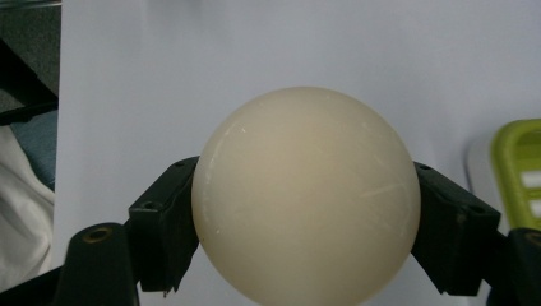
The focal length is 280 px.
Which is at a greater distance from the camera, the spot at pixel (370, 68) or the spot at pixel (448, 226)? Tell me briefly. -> The spot at pixel (370, 68) is more distant.
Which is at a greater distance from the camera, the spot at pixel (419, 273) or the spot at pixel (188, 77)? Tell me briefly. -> The spot at pixel (188, 77) is more distant.
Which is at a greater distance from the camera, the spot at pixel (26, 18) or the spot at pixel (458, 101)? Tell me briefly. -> The spot at pixel (26, 18) is more distant.
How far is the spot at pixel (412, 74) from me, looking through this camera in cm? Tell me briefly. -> The depth is 19.4 cm.
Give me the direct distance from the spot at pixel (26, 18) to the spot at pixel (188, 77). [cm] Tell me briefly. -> My estimate is 113.4 cm.
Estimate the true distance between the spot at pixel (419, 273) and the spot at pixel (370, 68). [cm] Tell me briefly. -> About 13.6 cm.
